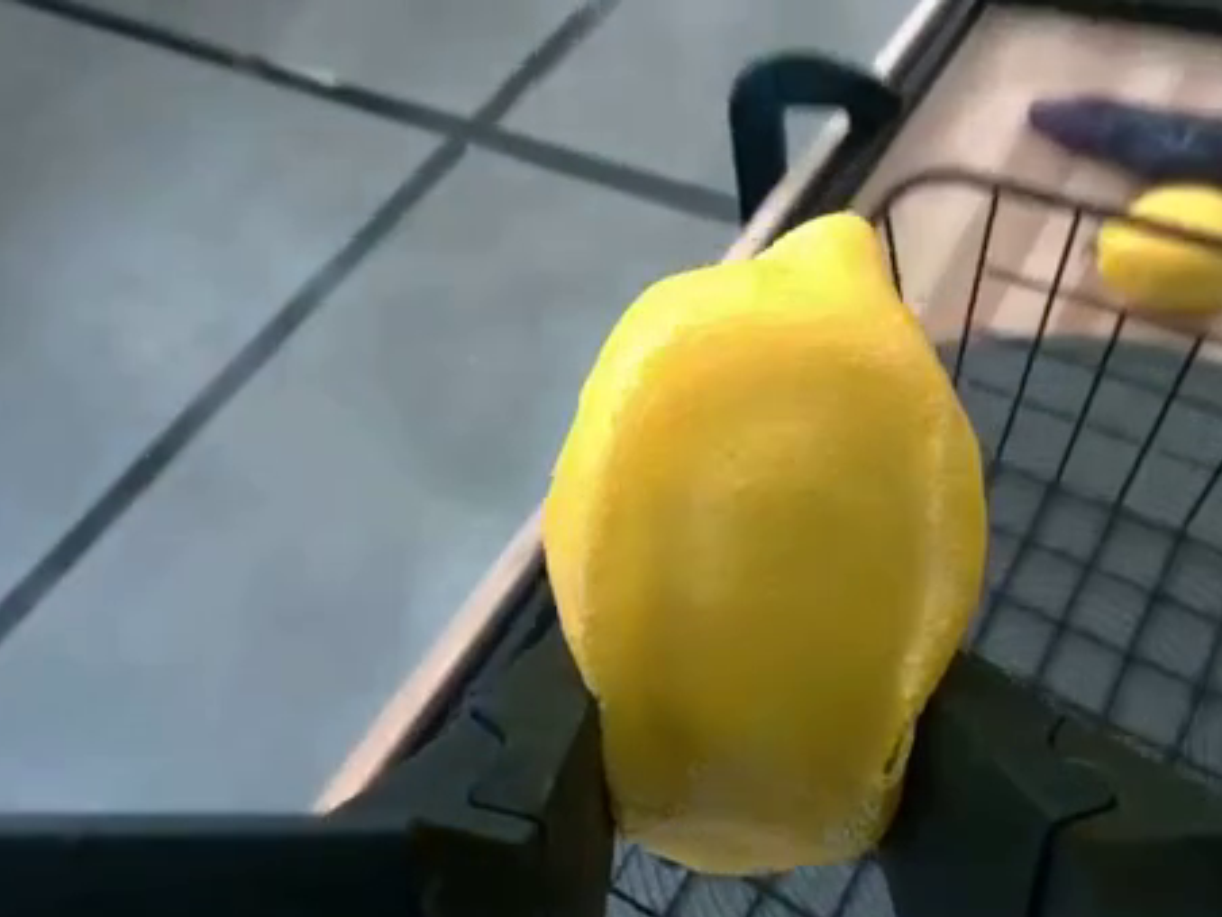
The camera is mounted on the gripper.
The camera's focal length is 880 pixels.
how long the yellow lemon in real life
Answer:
6 centimeters.
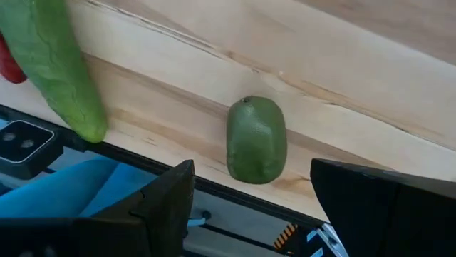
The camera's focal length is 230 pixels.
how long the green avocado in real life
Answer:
6 centimeters.
